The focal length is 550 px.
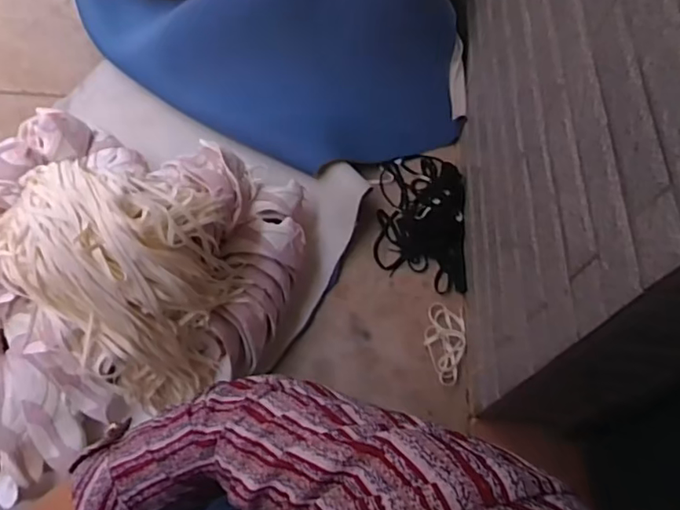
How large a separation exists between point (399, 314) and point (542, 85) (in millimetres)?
490

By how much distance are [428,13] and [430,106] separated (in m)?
0.20

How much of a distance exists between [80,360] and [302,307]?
1.367ft

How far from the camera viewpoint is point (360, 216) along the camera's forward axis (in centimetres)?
111.5

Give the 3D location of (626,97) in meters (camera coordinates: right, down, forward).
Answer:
(0.292, -0.160, 0.555)

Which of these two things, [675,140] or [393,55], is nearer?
[675,140]

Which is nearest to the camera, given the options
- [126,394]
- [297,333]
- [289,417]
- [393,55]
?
[289,417]

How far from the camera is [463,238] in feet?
3.76

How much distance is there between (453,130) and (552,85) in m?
0.51

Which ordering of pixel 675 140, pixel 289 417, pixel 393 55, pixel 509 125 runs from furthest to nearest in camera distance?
1. pixel 393 55
2. pixel 509 125
3. pixel 675 140
4. pixel 289 417

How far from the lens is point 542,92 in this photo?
2.560 ft

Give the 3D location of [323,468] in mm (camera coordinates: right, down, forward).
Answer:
(-8, 109, 278)

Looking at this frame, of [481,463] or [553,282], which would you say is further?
[553,282]

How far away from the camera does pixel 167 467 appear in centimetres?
38.1

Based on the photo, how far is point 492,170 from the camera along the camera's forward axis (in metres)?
0.98

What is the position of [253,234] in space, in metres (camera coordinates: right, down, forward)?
(-0.153, -0.037, 0.962)

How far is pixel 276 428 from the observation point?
336 millimetres

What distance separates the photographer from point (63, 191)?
0.73 m

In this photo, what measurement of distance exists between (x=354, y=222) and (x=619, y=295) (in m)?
0.63

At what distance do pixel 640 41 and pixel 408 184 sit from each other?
0.71m

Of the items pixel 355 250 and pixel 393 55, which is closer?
pixel 355 250

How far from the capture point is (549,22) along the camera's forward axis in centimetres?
78.9

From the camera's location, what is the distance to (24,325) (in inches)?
30.98
